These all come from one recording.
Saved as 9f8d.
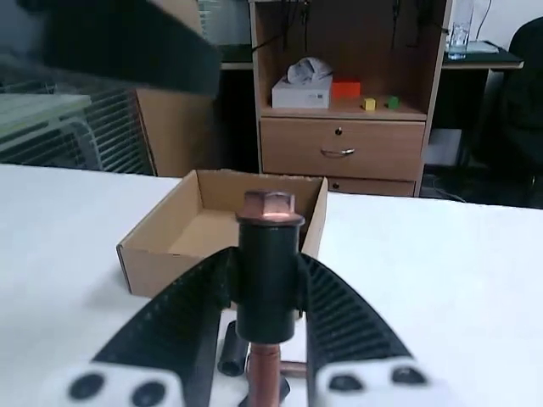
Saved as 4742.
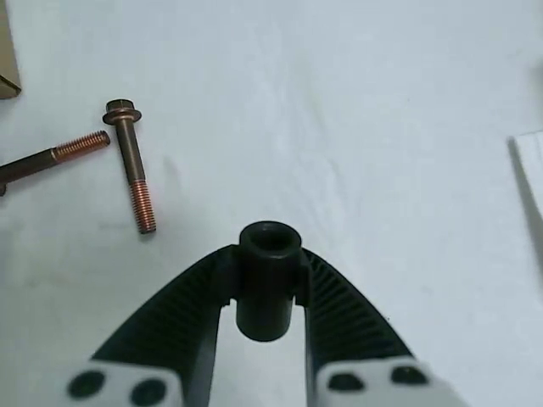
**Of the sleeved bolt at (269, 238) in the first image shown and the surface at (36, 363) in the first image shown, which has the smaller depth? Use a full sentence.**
Looking at the sleeved bolt at (269, 238) in the first image shown and the surface at (36, 363) in the first image shown, the camera sits closer to the sleeved bolt at (269, 238) in the first image shown.

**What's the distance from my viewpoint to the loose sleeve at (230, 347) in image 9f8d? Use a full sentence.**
By my estimate, the loose sleeve at (230, 347) in image 9f8d is 24.9 centimetres from the camera.

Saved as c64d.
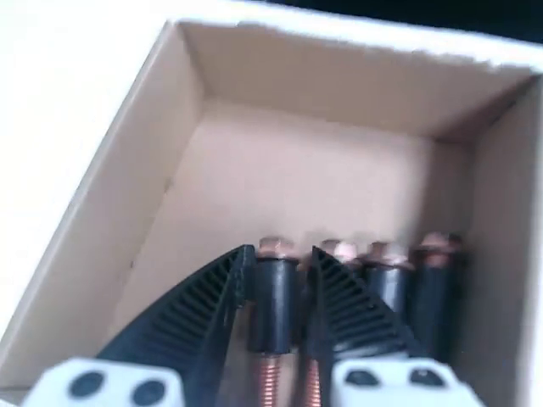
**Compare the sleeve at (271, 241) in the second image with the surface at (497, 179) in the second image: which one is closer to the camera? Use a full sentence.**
Looking at the sleeve at (271, 241) in the second image and the surface at (497, 179) in the second image, what sits nearer the lens is the sleeve at (271, 241) in the second image.

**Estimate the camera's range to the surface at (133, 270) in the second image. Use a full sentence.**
From where the picture was taken, the surface at (133, 270) in the second image is about 20.5 centimetres away.

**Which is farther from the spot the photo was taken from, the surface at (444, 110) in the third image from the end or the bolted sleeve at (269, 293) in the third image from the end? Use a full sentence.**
Between the bolted sleeve at (269, 293) in the third image from the end and the surface at (444, 110) in the third image from the end, the one that lies farther from the camera is the surface at (444, 110) in the third image from the end.

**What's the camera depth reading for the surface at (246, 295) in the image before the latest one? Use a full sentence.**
The surface at (246, 295) in the image before the latest one lies at roughly 12.7 centimetres from the camera.

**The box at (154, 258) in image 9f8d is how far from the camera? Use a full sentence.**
The box at (154, 258) in image 9f8d appears at a camera distance of 29.3 centimetres.

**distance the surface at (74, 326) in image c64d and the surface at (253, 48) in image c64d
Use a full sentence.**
The estimated distance from the surface at (253, 48) in image c64d to the surface at (74, 326) in image c64d is 13.7 centimetres.

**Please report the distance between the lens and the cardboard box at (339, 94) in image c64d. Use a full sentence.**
The z-distance from the camera to the cardboard box at (339, 94) in image c64d is 18.1 centimetres.

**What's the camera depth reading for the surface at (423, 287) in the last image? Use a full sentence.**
Relative to the camera, the surface at (423, 287) in the last image sits at a depth of 15.4 centimetres.

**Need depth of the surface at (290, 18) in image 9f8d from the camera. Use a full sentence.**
Measured from the camera, the surface at (290, 18) in image 9f8d is 111.0 centimetres away.

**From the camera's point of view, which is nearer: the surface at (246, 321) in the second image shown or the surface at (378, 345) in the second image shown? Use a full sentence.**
Weighing the surface at (246, 321) in the second image shown against the surface at (378, 345) in the second image shown for camera distance, the nearer is the surface at (378, 345) in the second image shown.

